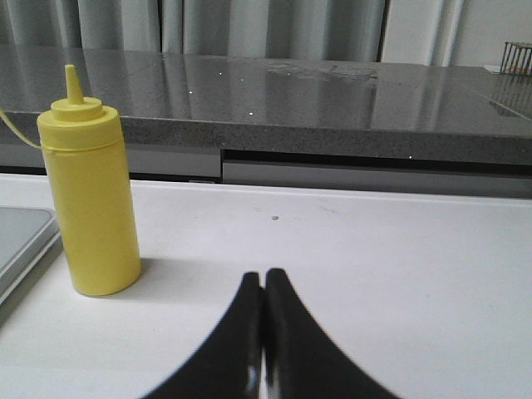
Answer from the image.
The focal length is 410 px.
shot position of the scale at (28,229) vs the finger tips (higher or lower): higher
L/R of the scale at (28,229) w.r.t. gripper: left
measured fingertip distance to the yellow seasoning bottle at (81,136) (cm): 24.5
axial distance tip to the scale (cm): 26.9
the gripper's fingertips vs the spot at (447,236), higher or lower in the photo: lower
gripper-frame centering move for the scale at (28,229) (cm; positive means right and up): (-23.7, -10.9)
